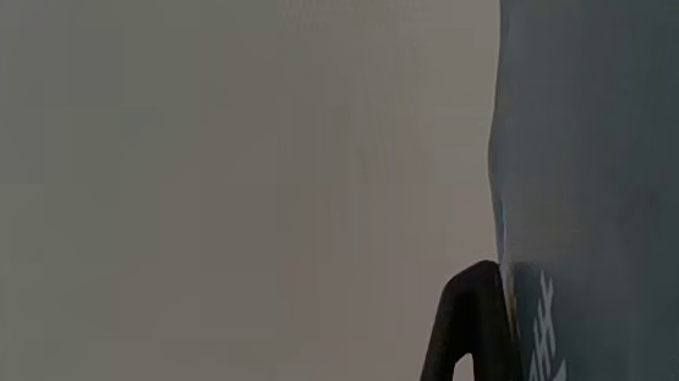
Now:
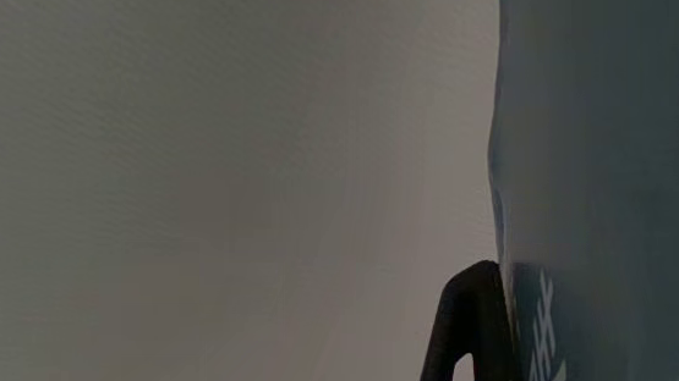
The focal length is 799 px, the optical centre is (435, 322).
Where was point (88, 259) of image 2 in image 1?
[474, 73]
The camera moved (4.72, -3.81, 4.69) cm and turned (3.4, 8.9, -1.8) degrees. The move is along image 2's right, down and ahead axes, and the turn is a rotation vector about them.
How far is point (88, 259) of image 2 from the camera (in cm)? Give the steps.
In image 1: (474, 73)
Lens distortion: small
Corrected for the turn = (474, 73) rotated by (-3.4, -8.9, 1.8) degrees = (357, 123)
Shift in x = 357 - 88 = 269 px
Pixels from centre = 357 - 435 = -78 px
Depth = (focal length * move right - pixels from centre * move ahead) / shift = (799 * 4.72 - (-78) * 4.69) / 269 = (3771.28 - (-365.82)) / 269 = 4137.1 / 269 = 15.4 cm
